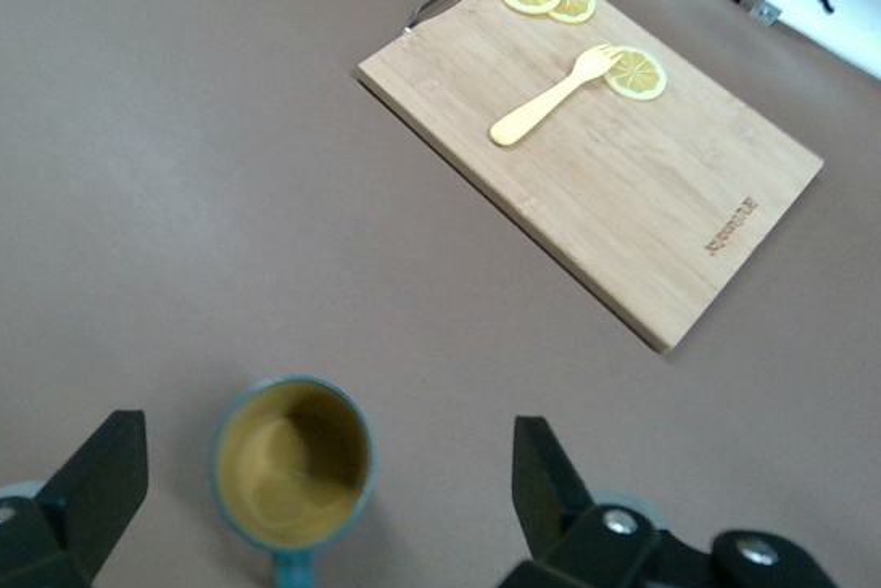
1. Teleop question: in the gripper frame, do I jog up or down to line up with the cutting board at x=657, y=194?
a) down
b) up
b
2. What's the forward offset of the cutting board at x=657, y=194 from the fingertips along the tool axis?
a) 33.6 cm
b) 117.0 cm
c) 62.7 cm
a
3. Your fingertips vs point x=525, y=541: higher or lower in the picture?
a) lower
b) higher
b
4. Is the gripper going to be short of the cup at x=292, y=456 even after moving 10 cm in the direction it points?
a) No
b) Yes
b
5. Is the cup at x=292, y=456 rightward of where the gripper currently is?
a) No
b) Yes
a
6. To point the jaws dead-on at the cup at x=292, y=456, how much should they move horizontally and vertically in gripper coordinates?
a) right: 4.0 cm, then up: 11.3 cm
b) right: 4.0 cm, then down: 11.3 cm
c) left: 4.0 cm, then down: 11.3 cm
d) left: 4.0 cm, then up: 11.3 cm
c
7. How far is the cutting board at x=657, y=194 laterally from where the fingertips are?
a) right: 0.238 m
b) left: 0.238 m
a
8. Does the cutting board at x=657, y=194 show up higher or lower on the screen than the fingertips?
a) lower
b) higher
b
